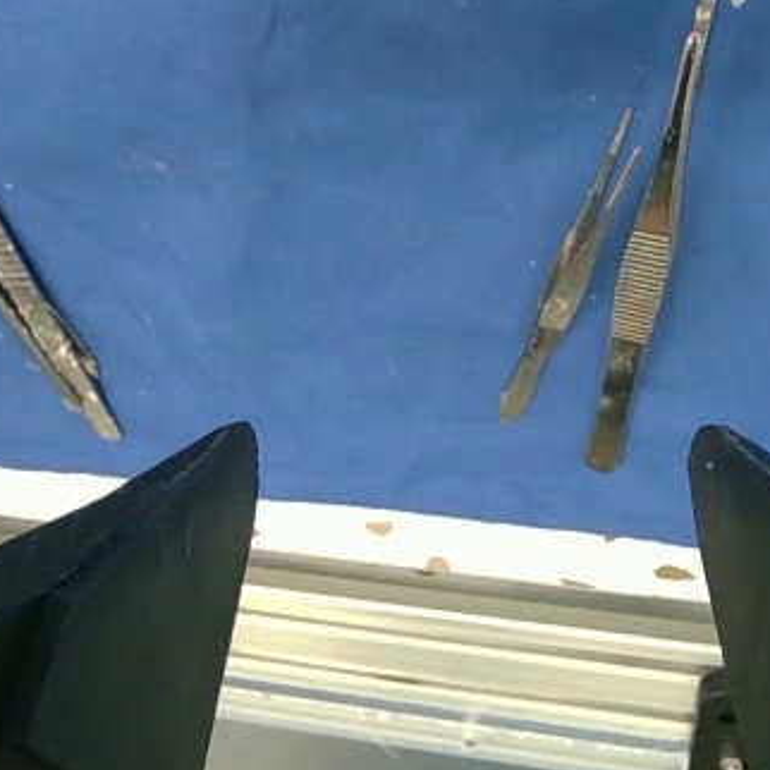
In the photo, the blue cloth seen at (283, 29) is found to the left of the gripper.
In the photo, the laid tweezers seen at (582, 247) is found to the right of the gripper.
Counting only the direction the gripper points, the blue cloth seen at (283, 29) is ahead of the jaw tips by 4 inches.
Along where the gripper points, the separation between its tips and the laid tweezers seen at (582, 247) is 3 inches.
